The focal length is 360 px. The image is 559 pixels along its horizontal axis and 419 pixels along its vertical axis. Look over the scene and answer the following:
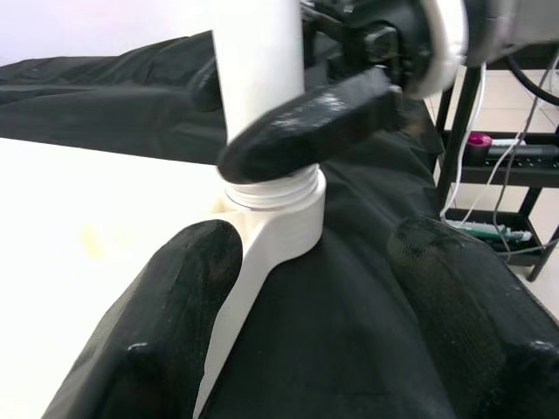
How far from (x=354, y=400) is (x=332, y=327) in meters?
0.031

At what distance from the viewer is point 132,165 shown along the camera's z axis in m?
0.222

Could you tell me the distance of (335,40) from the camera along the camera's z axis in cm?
15.6

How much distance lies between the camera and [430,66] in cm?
14.8

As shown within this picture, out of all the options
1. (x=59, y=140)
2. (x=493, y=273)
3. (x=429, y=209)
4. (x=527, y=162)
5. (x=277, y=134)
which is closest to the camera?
(x=493, y=273)

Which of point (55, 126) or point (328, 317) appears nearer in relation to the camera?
point (328, 317)

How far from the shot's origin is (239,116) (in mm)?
147

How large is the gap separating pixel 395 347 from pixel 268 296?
0.199ft

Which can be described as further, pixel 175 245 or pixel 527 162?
pixel 527 162

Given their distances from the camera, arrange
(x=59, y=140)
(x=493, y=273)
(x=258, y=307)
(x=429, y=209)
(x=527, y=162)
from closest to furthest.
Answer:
(x=493, y=273) → (x=258, y=307) → (x=429, y=209) → (x=59, y=140) → (x=527, y=162)

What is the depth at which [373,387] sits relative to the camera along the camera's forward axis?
13.6 cm

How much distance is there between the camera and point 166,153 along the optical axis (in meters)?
0.281

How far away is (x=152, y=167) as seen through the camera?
21.7cm

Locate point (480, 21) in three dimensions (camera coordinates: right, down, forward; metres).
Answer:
(0.083, -0.079, 0.151)

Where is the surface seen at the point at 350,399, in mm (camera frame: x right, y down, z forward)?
(24, 71, 133)

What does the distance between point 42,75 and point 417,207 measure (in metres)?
0.533

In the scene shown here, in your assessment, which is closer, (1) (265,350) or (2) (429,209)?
(1) (265,350)

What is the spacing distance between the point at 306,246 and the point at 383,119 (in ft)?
0.260

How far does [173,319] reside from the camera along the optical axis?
0.060 meters

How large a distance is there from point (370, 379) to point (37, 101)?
44.4 centimetres

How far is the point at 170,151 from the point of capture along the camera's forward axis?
0.925ft

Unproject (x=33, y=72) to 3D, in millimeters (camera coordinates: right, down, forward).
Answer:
(-358, -195, 508)
